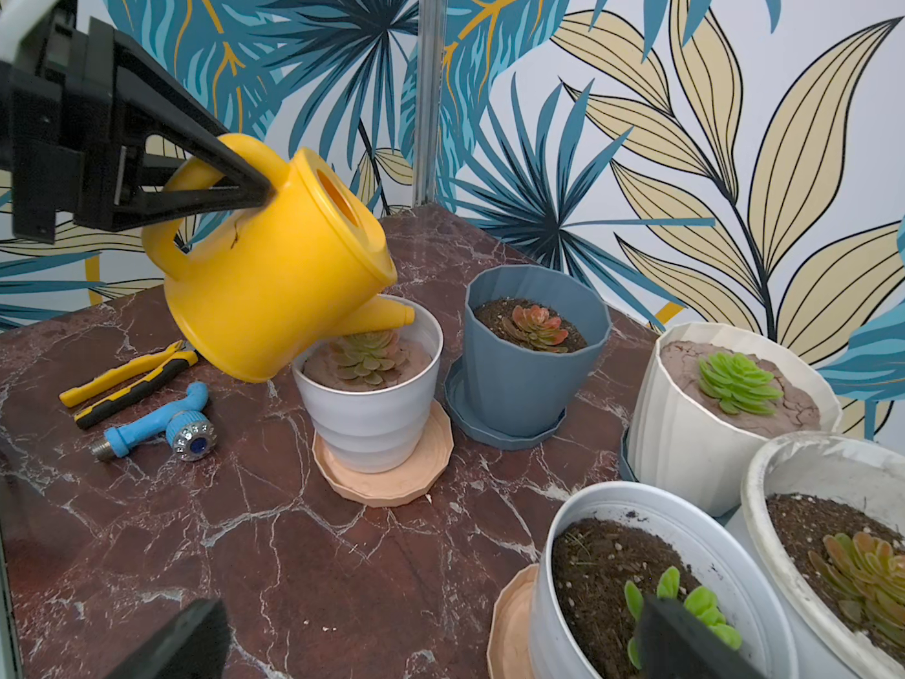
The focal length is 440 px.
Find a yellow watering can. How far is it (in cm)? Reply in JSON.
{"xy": [277, 278], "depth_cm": 25.6}
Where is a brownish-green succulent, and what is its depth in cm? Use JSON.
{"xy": [368, 355], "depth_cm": 36.1}
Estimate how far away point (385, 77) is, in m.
0.73
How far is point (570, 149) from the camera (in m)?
0.64
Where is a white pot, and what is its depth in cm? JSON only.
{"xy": [371, 420], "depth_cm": 33.0}
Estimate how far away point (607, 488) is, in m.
0.28
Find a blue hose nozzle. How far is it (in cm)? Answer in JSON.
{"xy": [167, 423], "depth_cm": 41.4}
